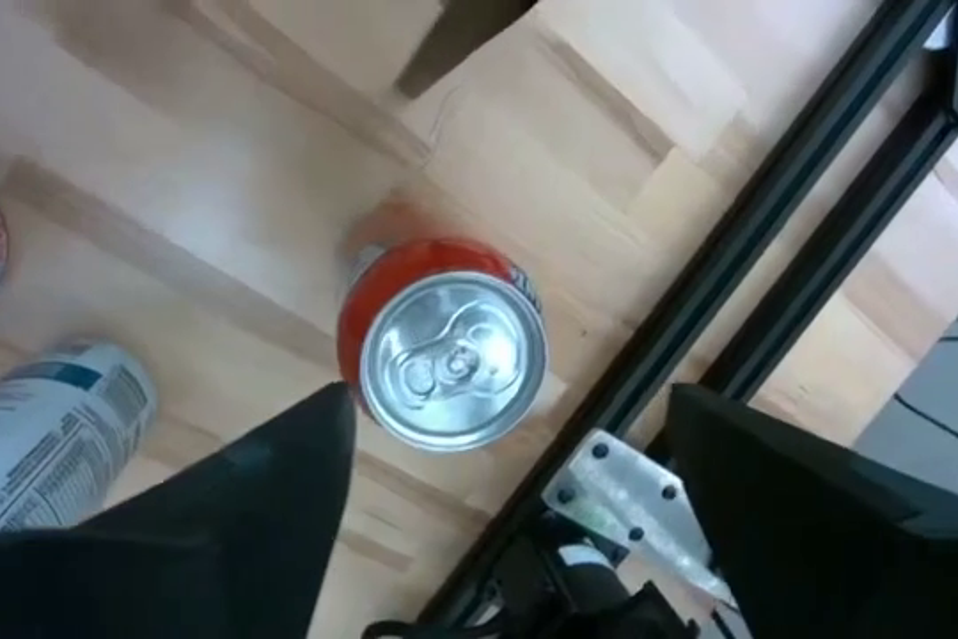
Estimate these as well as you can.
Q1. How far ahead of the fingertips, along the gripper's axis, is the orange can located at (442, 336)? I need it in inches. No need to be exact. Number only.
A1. 2

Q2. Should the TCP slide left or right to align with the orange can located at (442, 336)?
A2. left

